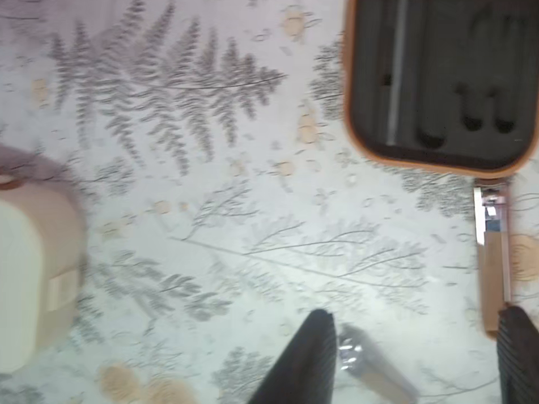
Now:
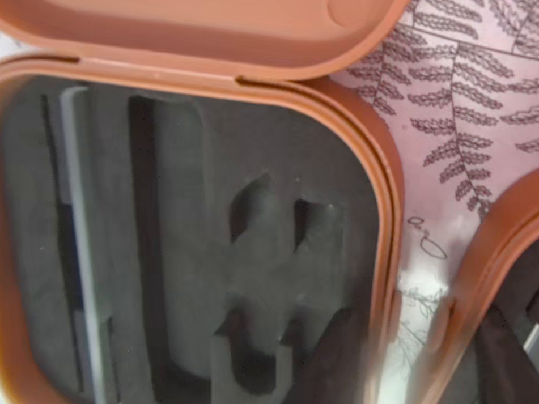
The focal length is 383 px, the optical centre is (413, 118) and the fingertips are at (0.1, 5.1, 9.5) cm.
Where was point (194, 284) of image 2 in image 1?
[445, 67]
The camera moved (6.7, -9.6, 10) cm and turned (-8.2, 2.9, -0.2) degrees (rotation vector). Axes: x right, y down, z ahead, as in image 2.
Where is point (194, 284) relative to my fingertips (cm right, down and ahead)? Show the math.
Match in image 1: (445, 67)
Lens distortion: small
Corrected for the turn = (445, 67) rotated by (8.2, -2.9, 0.2) degrees = (426, 10)
Parallax in y = 10 - 284 = -274 px
Pixels from centre = 10 - 118 = -108 px
Depth = (focal length * move down - pixels from centre * move ahead) / parallax = (383 * (-9.6) - (-108) * 10) / (-274) = (-3676.8 - (-1080)) / (-274) = -2596.8 / (-274) = 9.5 cm
Right of the camera ~ -5.4 cm
Down from the camera ~ 3.8 cm
Offset = (right, down, depth) - fingertips = (-5.4, 3.8, 9.5) - (0.1, 5.1, 9.5) = (-5.5, -1.3, 0.0) cm
Between the fingers? no
